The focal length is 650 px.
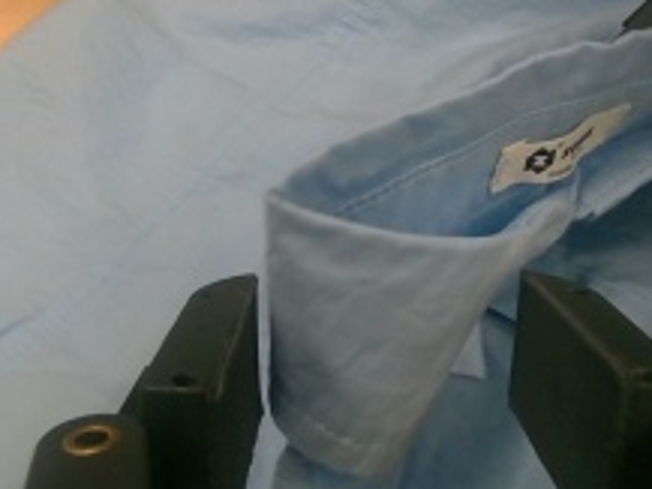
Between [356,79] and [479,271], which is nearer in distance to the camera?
[479,271]

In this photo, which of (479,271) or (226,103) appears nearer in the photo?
(479,271)

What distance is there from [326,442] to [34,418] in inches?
3.35

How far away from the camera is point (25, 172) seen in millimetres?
202

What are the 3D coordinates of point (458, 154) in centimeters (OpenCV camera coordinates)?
(2.1, -1.4, 10.5)

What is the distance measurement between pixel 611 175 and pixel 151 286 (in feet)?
0.377

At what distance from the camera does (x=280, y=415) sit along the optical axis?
0.108m

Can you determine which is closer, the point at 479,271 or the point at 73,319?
the point at 479,271

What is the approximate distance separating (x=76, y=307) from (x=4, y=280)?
2.5 cm

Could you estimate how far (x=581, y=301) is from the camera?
3.52 inches

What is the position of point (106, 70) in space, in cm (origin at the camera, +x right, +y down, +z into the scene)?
(-7.6, -6.0, 22.9)

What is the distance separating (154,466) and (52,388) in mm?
98

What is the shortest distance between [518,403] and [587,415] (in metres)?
0.022

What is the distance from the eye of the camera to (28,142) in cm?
21.1

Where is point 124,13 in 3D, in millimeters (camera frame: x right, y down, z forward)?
(-76, -87, 249)

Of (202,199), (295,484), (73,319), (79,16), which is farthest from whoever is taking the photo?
(79,16)

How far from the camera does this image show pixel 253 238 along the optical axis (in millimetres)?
180

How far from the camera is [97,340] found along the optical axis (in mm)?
164

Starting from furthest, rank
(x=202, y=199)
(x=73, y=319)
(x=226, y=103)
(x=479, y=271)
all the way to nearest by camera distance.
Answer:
(x=226, y=103), (x=202, y=199), (x=73, y=319), (x=479, y=271)

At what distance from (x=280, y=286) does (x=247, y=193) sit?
9.7cm

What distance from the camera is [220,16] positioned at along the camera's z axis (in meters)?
0.244

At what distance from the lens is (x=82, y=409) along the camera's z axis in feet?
0.502

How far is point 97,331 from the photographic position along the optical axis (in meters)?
0.166
